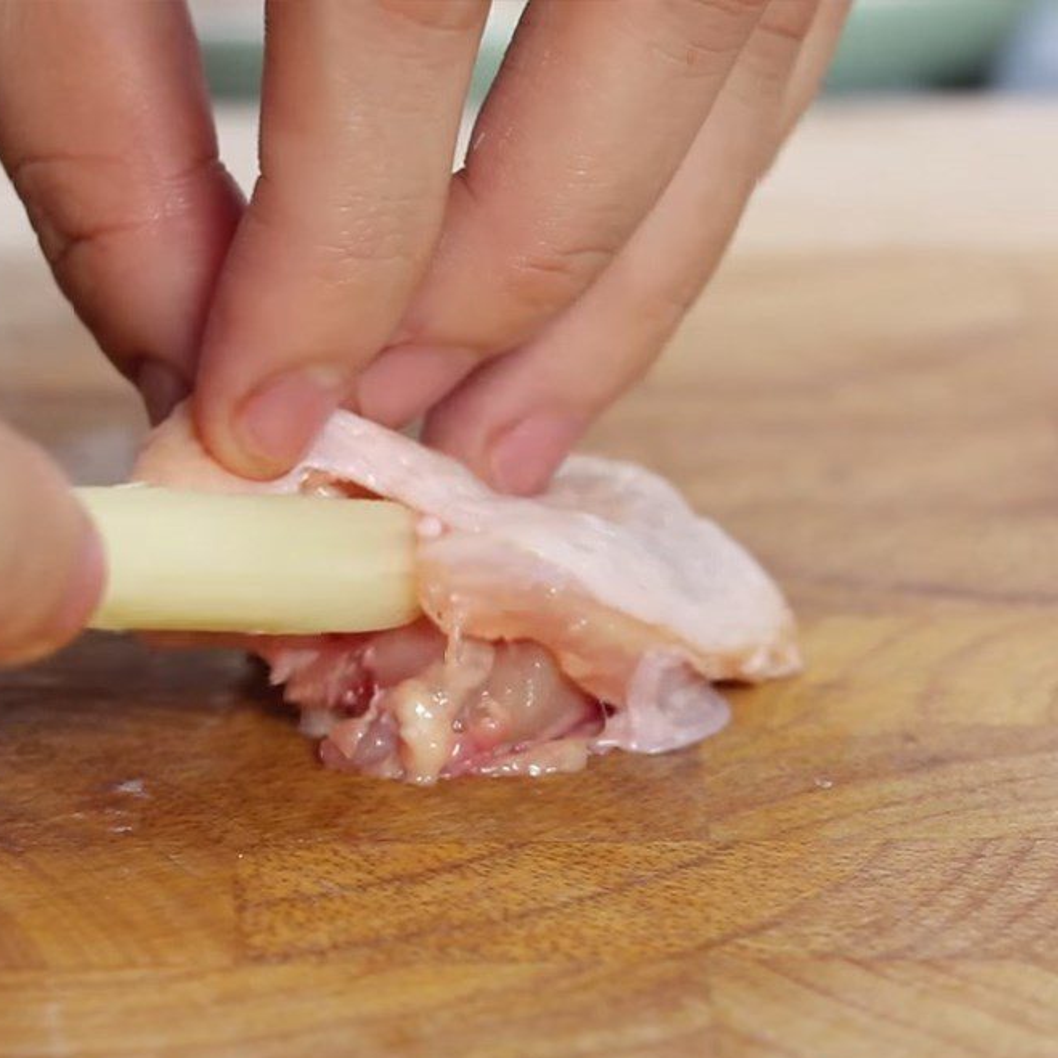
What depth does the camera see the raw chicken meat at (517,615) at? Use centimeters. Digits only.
27.3

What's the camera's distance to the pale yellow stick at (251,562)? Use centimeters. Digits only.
25.6

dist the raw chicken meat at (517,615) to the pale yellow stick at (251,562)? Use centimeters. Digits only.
2.9

